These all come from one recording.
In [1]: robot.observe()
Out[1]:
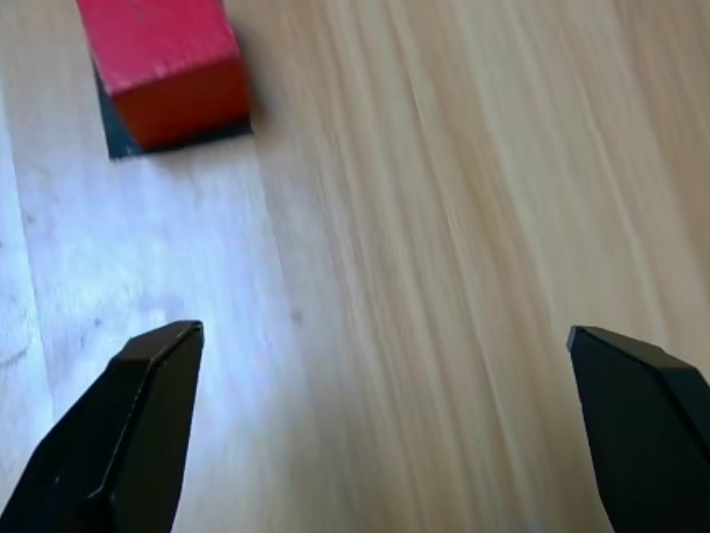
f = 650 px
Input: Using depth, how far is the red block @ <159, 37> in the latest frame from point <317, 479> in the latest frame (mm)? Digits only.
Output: 138
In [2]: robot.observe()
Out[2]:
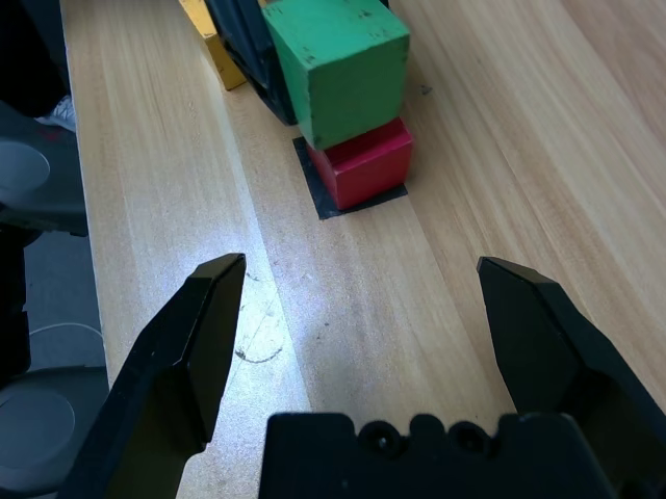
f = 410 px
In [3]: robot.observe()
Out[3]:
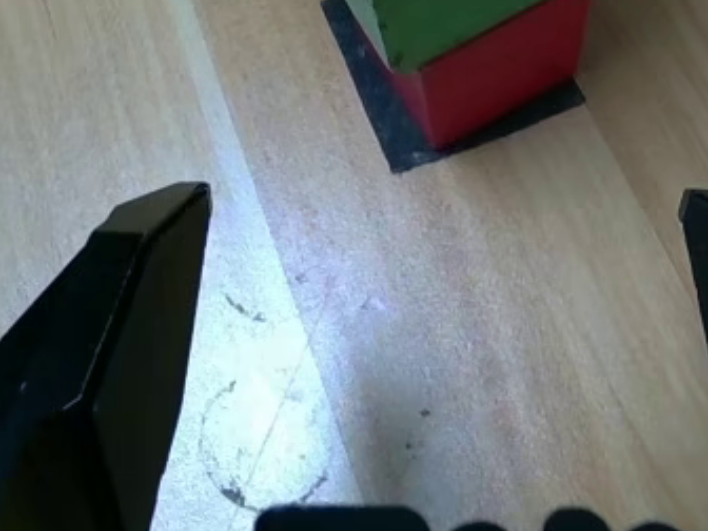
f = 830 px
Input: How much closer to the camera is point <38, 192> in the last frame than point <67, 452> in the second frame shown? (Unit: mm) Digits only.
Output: 92
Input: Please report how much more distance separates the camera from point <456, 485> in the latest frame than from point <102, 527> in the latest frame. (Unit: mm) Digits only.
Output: 83
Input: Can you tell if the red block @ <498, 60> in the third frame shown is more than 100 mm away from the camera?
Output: Yes
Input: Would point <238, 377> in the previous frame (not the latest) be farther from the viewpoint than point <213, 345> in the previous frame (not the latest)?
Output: Yes
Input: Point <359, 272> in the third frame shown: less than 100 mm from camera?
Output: No
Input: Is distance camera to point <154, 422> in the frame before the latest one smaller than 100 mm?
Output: Yes
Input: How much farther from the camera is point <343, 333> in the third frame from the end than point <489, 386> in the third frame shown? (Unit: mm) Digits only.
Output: 30
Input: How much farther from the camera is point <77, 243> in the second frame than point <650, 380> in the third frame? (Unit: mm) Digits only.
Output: 848
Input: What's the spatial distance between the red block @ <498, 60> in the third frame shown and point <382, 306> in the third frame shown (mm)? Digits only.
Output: 59
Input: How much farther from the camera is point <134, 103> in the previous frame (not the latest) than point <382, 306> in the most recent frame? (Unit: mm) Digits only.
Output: 66
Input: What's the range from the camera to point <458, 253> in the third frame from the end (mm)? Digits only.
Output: 217
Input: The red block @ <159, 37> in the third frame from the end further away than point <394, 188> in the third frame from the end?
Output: No
